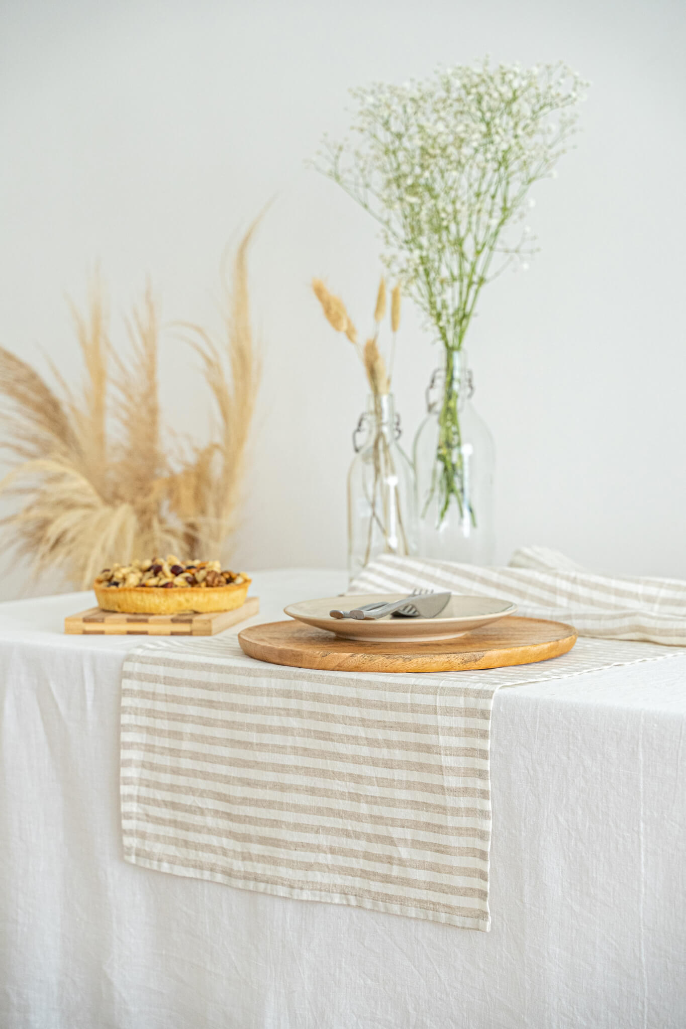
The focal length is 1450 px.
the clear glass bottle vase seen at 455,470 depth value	1.82 m
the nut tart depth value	1.54 m
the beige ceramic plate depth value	1.31 m
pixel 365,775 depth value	1.24 m
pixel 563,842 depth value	1.17 m
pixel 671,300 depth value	2.02 m
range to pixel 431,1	2.24 m
